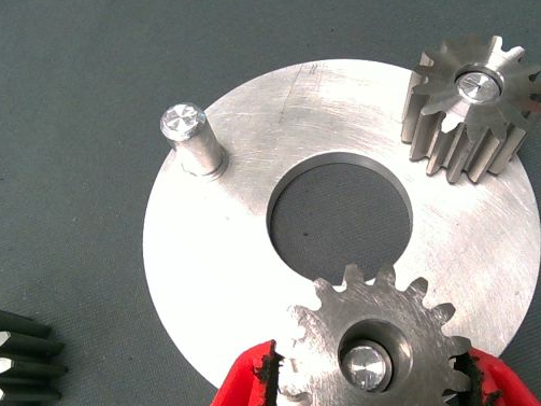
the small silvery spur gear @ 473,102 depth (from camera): 12.2 centimetres
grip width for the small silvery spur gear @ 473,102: 3.8 centimetres
